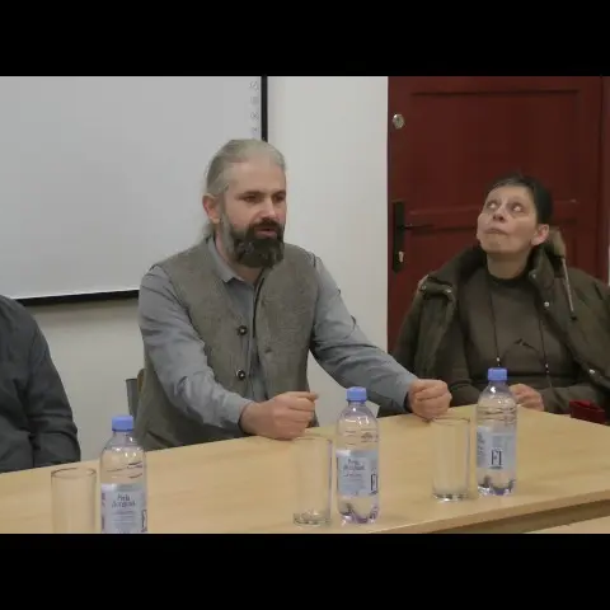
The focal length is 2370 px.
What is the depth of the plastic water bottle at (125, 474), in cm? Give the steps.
Edge pixels: (120, 416), (124, 533)
True span: about 18.9 cm
Apparent span = sqrt((124 - 120)^2 + (533 - 416)^2) = 117 px
Depth = focal length * true span / apparent span = 2370 * 18.9 / 117 = 382.8 cm
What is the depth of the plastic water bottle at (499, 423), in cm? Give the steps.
Edge pixels: (496, 367), (496, 494)
True span: about 22.2 cm
Apparent span = 494 - 367 = 127 px
Depth = focal length * true span / apparent span = 2370 * 22.2 / 127 = 414.3 cm
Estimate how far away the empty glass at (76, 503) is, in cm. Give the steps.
Edge pixels: (73, 466), (73, 533)
True span: about 11.1 cm
Apparent span = 533 - 466 = 67 px
Depth = focal length * true span / apparent span = 2370 * 11.1 / 67 = 392.6 cm
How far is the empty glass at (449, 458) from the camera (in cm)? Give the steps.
Edge pixels: (450, 415), (451, 501)
True span: about 14.9 cm
Apparent span = sqrt((451 - 450)^2 + (501 - 415)^2) = 86 px
Depth = focal length * true span / apparent span = 2370 * 14.9 / 86 = 410.6 cm
